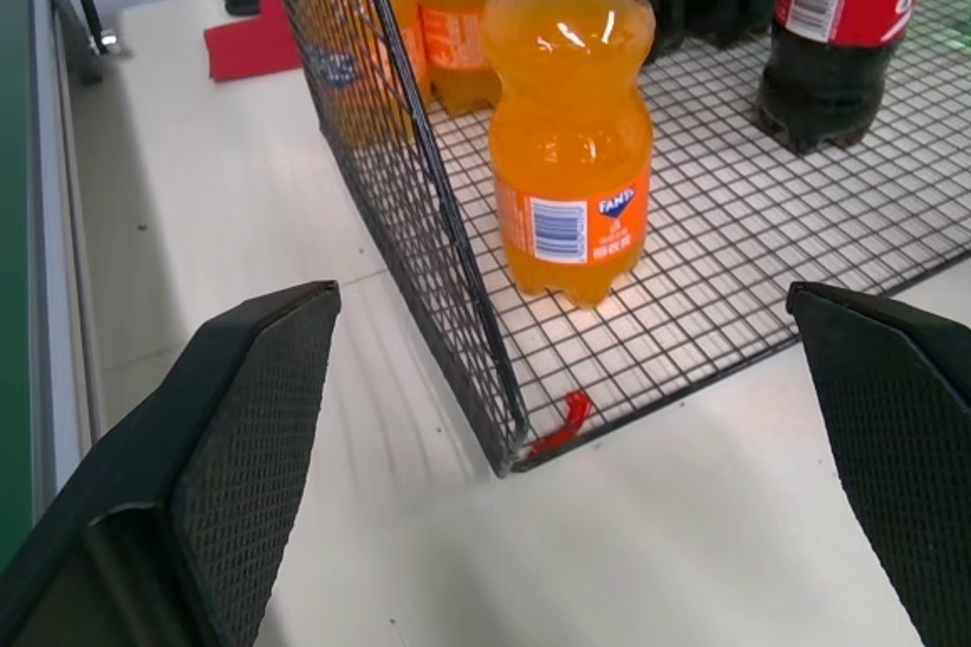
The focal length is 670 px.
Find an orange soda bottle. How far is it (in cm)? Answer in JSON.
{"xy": [569, 94], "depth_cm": 21.9}
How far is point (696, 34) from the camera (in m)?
0.437
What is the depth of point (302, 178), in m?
0.366
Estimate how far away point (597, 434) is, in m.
0.239
